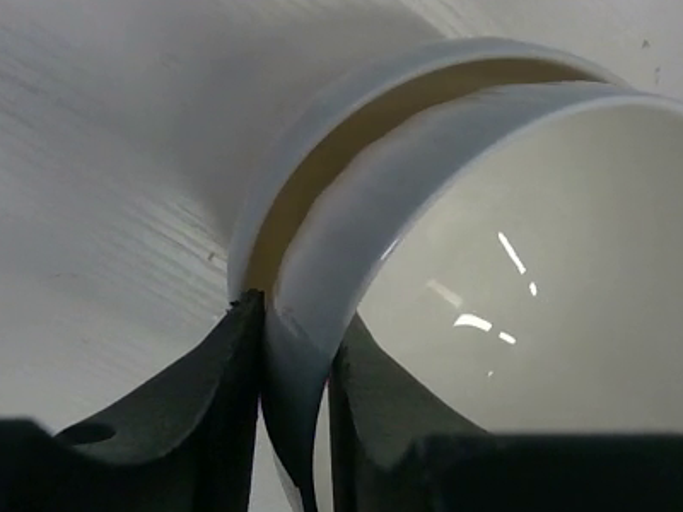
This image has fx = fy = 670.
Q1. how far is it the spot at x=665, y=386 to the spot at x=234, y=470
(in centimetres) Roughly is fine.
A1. Around 12 cm.

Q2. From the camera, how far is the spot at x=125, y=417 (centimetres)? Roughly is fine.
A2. Around 8 cm.

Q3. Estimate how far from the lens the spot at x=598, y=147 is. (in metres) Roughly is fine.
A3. Around 0.16 m.

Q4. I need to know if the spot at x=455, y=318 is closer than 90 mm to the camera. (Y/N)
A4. N.

